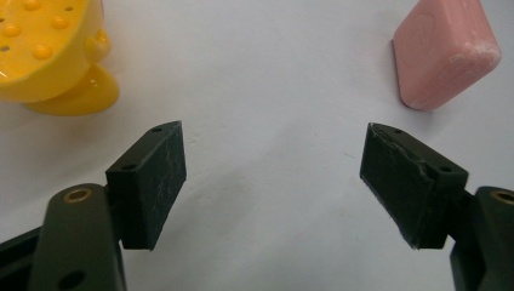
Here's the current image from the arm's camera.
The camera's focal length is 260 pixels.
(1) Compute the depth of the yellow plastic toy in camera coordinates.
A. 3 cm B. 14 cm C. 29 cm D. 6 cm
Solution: B. 14 cm
